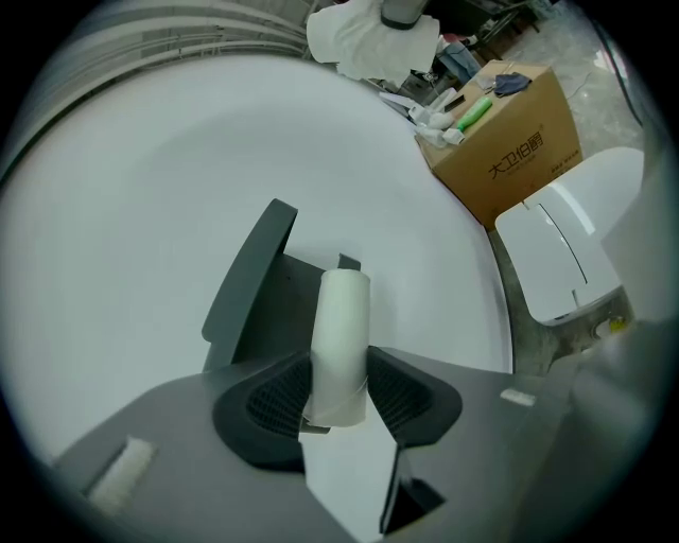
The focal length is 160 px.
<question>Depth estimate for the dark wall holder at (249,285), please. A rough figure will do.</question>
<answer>3 inches</answer>
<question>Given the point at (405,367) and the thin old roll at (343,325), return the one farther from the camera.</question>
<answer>the thin old roll at (343,325)</answer>
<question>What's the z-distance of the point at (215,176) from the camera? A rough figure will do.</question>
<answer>7 inches</answer>
